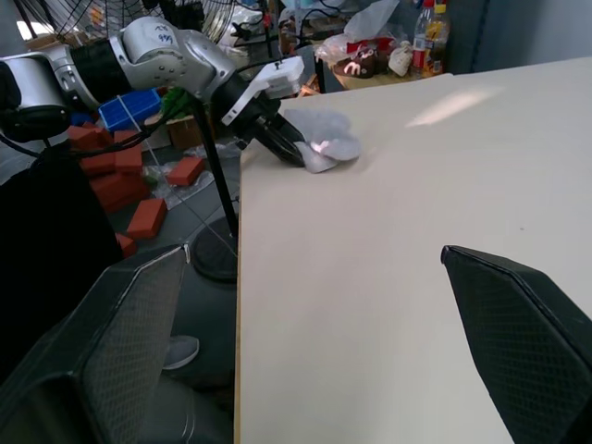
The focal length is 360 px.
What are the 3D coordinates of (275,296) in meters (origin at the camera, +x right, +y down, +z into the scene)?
(-0.017, 0.065, 0.308)

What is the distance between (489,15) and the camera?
3.058 ft

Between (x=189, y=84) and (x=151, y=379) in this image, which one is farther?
(x=189, y=84)

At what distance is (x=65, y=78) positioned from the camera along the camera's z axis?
13.63 inches

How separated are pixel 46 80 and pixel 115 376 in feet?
1.24

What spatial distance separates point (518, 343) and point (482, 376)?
0.78 inches

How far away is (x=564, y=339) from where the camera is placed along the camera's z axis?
0.06 m

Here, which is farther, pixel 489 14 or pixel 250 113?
pixel 489 14

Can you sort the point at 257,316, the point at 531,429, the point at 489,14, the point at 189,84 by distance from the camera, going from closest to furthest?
the point at 531,429
the point at 257,316
the point at 189,84
the point at 489,14

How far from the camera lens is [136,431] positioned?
7.0 cm

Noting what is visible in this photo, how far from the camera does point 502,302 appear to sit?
7.5 centimetres

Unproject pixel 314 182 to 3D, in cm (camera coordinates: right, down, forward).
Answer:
(2.2, -4.4, 43.9)

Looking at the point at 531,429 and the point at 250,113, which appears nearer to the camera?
the point at 531,429

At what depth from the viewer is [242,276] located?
1.088ft

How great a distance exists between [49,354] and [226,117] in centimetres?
38.7

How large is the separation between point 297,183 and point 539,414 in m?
0.39

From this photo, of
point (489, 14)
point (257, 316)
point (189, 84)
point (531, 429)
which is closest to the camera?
point (531, 429)

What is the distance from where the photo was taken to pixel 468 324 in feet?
0.30

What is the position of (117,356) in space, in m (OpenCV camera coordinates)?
(-0.031, 0.024, 0.062)

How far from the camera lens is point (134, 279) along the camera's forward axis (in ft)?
0.23

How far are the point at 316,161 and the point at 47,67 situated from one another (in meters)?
0.29

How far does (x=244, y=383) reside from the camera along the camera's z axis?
0.25 m

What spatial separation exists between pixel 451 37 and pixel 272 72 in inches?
34.19
